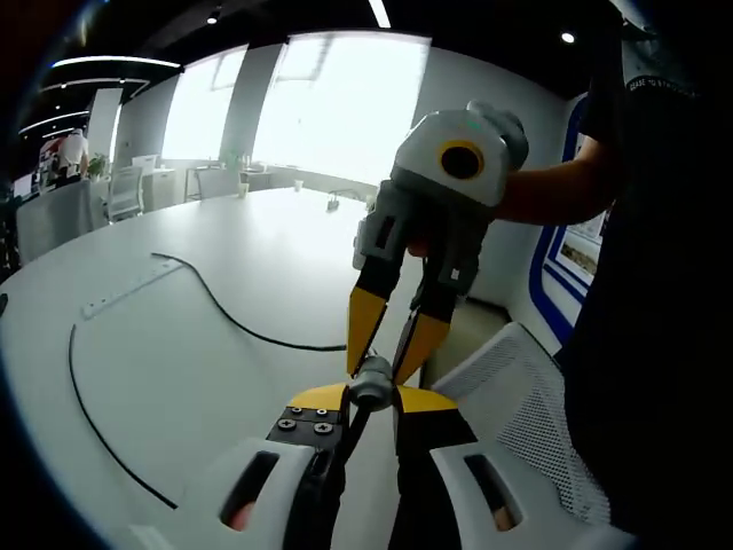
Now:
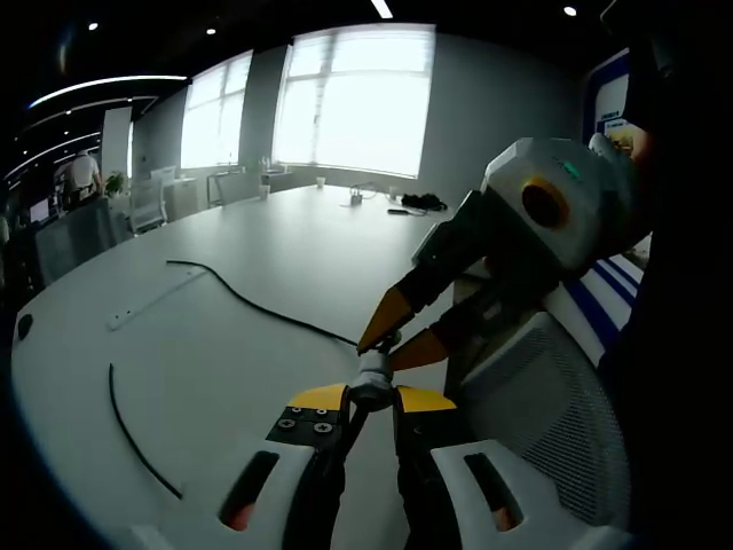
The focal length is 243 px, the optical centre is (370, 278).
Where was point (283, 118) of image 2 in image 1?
[268, 117]
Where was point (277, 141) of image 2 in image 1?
[260, 140]
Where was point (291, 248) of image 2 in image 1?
[267, 248]
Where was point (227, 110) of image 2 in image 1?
[214, 103]
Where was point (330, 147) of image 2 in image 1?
[312, 151]
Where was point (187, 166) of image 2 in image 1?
[168, 157]
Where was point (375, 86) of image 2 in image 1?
[363, 94]
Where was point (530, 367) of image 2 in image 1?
[501, 374]
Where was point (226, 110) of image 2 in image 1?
[213, 103]
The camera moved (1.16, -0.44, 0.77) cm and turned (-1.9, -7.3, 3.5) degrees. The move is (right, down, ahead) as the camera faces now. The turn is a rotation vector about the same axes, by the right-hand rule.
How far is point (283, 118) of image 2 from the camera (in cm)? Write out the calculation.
Same point in image 1: (268, 117)
Lens distortion: too large to triangulate
Depth ≈ 253.8 cm
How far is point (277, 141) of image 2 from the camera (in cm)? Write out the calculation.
Same point in image 1: (260, 140)
Lens distortion: too large to triangulate
Depth ≈ 268.9 cm
